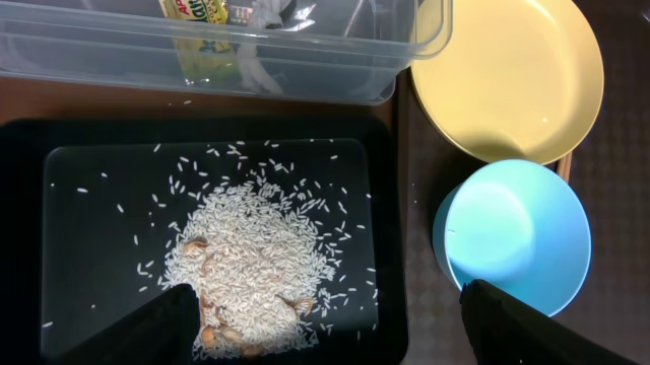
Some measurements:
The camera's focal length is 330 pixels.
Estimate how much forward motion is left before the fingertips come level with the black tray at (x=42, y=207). 13.6 centimetres.
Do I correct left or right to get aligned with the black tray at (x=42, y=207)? Left.
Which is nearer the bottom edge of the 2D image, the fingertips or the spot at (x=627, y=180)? The fingertips.
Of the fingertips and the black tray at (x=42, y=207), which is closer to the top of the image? The black tray at (x=42, y=207).
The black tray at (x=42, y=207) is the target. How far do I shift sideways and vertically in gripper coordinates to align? 20.9 centimetres to the left and 4.9 centimetres down.
